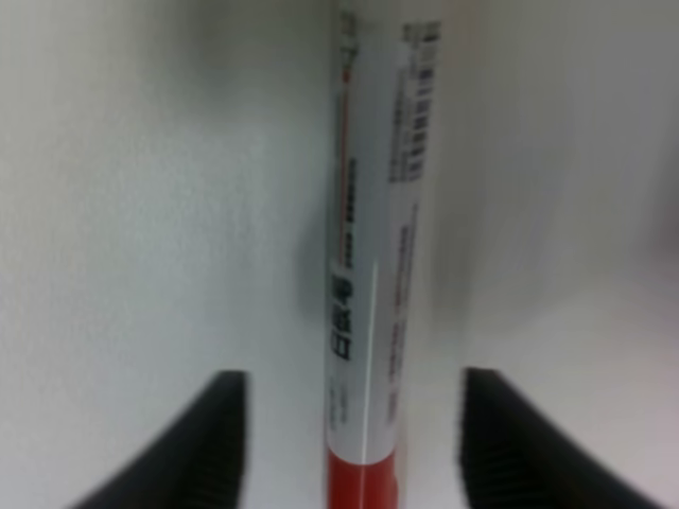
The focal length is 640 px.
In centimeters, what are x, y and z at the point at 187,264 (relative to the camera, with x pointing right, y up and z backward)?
(-3.3, -0.2, -13.9)

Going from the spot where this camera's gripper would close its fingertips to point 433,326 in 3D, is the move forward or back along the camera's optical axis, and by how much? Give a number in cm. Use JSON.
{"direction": "forward", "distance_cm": 2.2}

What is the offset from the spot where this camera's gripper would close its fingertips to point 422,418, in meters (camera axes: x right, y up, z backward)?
(0.017, -0.009, -0.035)

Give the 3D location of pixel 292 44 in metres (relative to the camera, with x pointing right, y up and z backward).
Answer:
(-0.009, 0.037, -0.114)

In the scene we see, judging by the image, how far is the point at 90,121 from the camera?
125 mm

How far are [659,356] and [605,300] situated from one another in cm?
1.9

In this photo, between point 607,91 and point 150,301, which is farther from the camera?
point 150,301

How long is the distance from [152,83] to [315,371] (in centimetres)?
7.2

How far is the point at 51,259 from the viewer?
142 millimetres

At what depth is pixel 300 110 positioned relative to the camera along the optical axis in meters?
0.120

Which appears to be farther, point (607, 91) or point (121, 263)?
point (121, 263)

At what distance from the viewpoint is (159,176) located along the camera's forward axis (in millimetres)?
129

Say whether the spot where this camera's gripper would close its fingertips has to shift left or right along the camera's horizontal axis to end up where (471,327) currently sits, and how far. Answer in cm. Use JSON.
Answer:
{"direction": "right", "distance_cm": 2.6}

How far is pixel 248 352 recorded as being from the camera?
0.149 m

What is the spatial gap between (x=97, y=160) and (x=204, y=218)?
0.023 metres

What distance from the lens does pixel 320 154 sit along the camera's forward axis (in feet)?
0.408

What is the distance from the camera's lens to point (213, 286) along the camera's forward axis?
141 millimetres

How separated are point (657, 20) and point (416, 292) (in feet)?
0.218

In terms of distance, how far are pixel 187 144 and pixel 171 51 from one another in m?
0.017

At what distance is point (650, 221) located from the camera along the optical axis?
0.125 metres

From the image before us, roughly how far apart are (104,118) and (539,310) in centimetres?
9.6

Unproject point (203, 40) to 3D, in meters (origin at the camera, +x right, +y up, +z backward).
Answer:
(-0.025, 0.038, -0.116)

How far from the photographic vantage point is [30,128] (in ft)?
0.417

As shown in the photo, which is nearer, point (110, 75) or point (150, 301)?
point (110, 75)

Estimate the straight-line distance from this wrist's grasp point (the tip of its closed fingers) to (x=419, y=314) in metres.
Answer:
0.030
